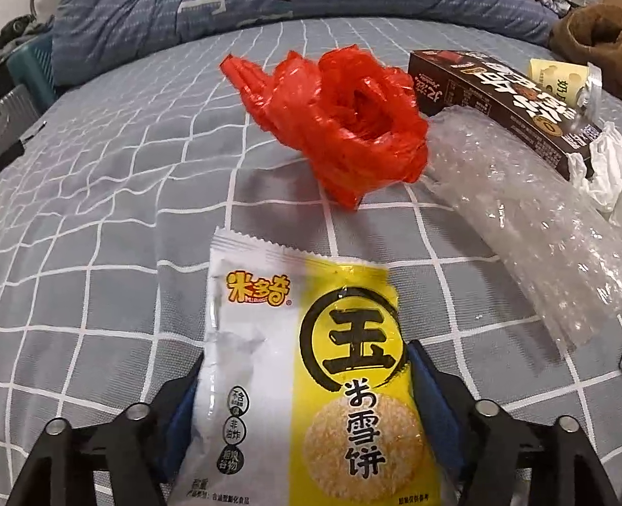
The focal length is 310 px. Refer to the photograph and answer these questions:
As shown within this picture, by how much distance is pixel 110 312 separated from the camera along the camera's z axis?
4.86 inches

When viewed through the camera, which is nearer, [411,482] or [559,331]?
[411,482]

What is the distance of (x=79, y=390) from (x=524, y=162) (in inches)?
9.18

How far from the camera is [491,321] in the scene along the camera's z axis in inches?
4.29

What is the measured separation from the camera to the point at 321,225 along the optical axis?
0.476 ft

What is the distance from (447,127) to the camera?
140 mm

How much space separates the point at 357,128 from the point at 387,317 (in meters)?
0.066

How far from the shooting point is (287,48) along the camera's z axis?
0.409 metres

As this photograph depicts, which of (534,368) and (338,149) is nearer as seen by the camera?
(338,149)

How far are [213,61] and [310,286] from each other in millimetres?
472

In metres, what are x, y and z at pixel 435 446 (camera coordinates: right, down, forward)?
(0.037, 0.056, 0.071)

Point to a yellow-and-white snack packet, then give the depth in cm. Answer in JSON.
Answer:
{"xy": [308, 397], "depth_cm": 8.8}

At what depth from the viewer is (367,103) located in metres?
0.086

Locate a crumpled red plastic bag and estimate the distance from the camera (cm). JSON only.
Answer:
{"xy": [349, 115], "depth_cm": 8.4}

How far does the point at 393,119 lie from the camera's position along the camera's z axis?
8.0 cm

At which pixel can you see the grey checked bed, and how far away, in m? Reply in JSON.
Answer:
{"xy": [63, 226], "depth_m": 0.169}

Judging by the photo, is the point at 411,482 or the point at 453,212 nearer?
the point at 411,482

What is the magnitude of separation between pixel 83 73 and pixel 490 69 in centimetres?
92.0

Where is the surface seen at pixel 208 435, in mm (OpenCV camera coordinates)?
(-31, 54, 77)

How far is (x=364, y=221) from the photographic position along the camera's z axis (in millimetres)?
148
